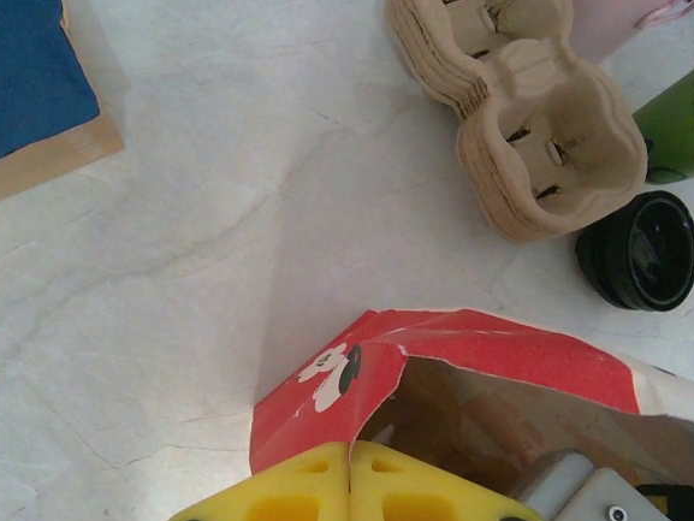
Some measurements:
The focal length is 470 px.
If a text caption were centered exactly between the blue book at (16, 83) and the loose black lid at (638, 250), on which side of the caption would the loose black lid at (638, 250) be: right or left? right
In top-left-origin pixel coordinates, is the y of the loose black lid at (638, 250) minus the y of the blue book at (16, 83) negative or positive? positive
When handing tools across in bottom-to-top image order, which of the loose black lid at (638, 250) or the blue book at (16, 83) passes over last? the blue book
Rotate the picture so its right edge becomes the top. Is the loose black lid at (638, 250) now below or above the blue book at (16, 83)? above
